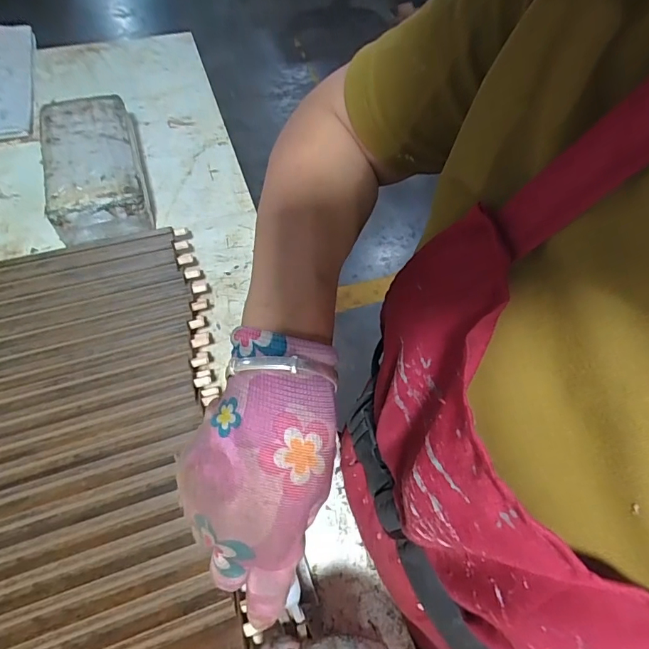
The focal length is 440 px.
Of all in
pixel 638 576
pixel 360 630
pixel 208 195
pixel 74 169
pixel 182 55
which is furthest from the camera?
pixel 182 55

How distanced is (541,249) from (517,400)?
6.3 cm

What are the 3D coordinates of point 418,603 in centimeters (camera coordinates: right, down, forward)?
(6.2, 18.4, 28.9)

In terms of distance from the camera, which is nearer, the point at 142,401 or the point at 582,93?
the point at 582,93

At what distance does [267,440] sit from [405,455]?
83 mm

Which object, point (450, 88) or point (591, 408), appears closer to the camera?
point (591, 408)

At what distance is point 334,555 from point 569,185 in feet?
1.105

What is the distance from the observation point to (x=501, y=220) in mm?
186

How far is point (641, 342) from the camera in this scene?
15.1 centimetres

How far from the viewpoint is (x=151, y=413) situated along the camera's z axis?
0.376 metres

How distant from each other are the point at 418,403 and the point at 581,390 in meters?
0.084

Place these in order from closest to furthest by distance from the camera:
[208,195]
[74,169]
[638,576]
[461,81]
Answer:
1. [638,576]
2. [461,81]
3. [74,169]
4. [208,195]

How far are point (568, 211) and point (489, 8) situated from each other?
108 mm

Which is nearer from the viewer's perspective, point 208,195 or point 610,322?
point 610,322

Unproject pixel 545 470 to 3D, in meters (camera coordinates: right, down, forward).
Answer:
(0.087, 0.057, 0.172)

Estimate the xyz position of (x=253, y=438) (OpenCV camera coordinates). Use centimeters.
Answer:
(-3.5, 5.6, 21.5)

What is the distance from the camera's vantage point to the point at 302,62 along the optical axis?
7.564ft

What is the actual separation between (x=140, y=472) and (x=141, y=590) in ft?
0.280

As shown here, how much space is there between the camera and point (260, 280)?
0.807 ft

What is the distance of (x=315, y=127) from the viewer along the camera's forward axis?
0.295m

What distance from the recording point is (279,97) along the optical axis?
7.444 ft

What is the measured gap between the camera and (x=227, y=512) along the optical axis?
0.680 feet

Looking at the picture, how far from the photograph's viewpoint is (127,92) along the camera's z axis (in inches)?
28.15
